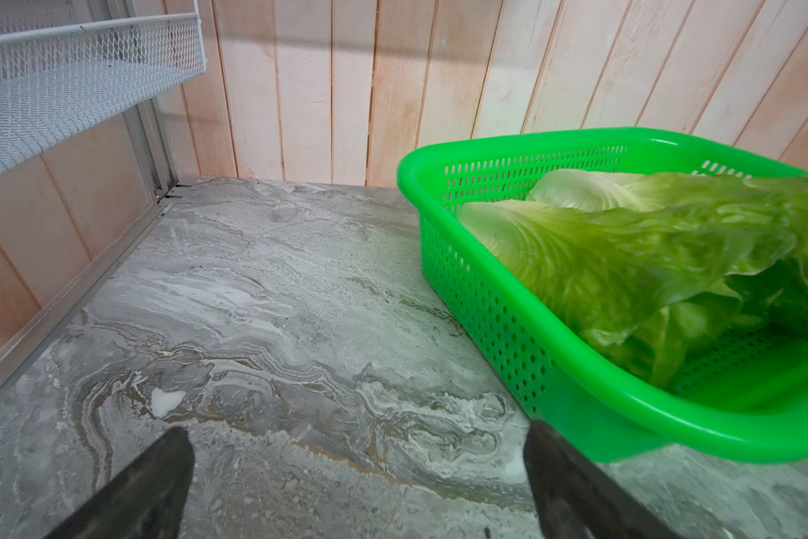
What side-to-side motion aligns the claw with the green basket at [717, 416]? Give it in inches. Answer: Right 5.0 inches.
